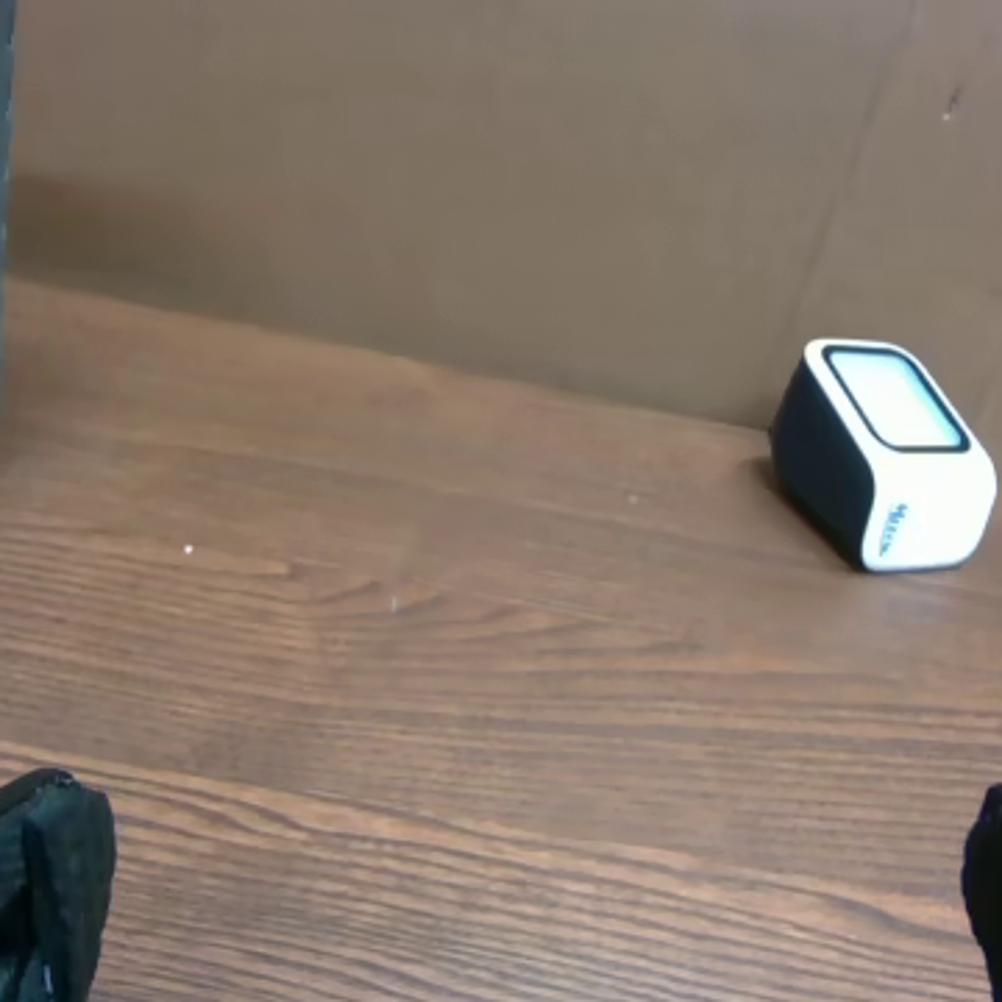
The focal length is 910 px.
### Grasp planning: width of the scanner?
14.2 centimeters.

### How far does the scanner lie from the point of view of this shot?
47.5 centimeters.

